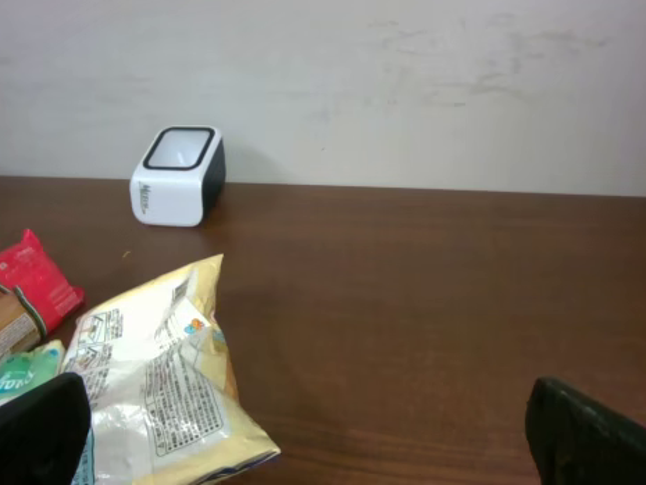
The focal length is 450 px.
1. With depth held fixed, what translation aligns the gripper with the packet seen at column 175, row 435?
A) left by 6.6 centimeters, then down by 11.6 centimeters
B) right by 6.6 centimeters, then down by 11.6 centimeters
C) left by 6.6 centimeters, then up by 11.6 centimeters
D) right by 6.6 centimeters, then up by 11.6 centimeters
A
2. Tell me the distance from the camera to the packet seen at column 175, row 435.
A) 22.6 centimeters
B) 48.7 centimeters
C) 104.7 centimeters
A
